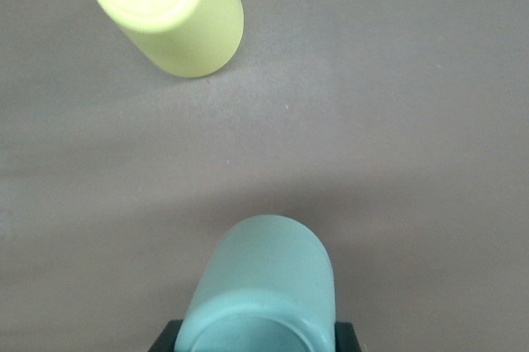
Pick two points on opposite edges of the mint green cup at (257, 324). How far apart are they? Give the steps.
Real size ~ 5.2 cm
Opposite edges: (182, 324), (333, 324)
Size in pixels = 333 - 182 = 151 px
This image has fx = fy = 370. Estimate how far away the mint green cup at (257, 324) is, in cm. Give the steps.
Distance = focal length * real size / size in pixels = 370 * 5.2 / 151 = 12.7 cm
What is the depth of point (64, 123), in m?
0.27
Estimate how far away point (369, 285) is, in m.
0.29
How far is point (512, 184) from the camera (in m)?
0.28
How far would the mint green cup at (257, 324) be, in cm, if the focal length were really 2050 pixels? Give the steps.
Distance = focal length * real size / size in pixels = 2050 * 5.2 / 151 = 70.6 cm
